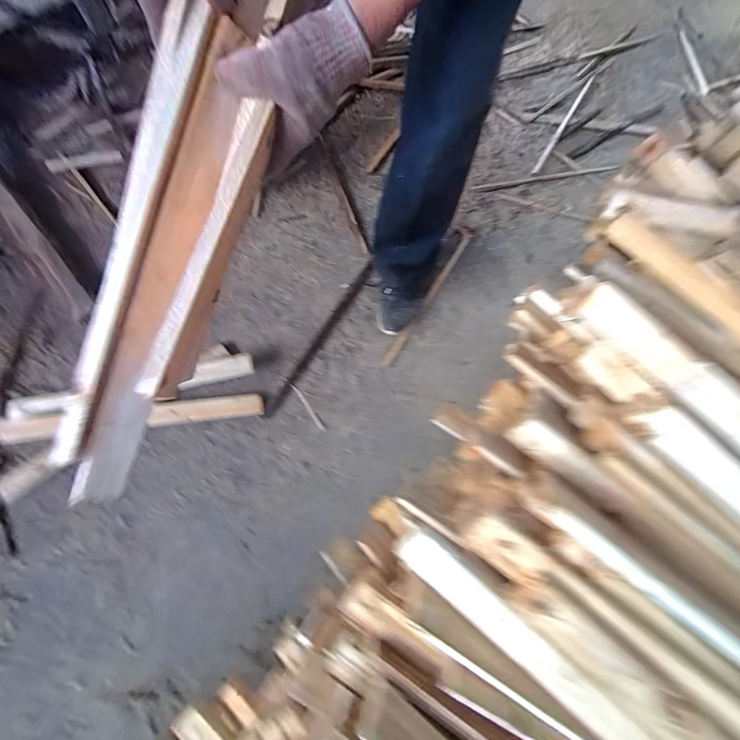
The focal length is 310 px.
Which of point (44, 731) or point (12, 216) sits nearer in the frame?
point (44, 731)

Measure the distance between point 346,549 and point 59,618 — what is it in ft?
1.692

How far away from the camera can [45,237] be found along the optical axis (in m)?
0.716

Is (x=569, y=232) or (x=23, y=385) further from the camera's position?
(x=569, y=232)

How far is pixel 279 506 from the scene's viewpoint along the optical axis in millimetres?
662

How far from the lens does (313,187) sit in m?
0.875

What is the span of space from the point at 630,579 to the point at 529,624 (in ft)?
0.341

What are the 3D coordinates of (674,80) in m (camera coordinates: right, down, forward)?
(1.048, -0.995, 1.080)

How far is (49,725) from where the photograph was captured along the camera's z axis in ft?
1.671

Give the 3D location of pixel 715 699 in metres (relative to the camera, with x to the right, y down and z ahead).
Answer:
(0.301, 0.288, 0.274)

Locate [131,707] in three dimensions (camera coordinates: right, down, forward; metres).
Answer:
(-0.399, 0.564, 0.526)

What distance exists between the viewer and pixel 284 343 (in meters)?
0.770

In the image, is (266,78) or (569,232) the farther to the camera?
(569,232)

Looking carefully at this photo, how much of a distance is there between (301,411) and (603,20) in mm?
1760

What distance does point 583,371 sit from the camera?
0.443 metres

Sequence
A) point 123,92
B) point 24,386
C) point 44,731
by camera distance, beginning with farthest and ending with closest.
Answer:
1. point 123,92
2. point 24,386
3. point 44,731

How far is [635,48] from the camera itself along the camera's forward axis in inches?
44.81

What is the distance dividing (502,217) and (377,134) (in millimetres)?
438

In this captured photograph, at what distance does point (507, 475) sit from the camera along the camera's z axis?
0.370m

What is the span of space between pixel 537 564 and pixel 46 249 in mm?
1078

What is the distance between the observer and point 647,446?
15.02 inches

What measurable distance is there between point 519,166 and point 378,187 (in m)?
0.450

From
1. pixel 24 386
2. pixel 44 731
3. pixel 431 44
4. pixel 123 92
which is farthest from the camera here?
pixel 123 92
